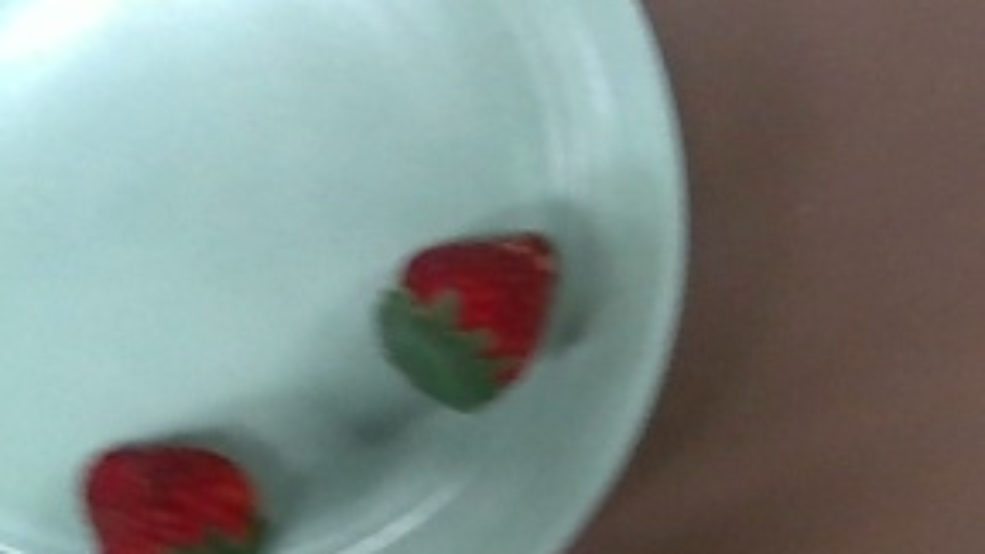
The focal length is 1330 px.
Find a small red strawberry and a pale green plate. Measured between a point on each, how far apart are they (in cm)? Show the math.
Small red strawberry: at (463, 316), depth ≈ 24.1 cm
Pale green plate: at (22, 42), depth ≈ 24.4 cm
Offset across the image ≈ 9.6 cm
Depth offset = 24.4 − 24.1 = 0.3 cm
Distance = √(offset across the image² + depth offset²) = √(9.6² + 0.3²) = 9.6 cm
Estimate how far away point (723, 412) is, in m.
0.284
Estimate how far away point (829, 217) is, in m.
0.278
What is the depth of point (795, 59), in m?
0.269
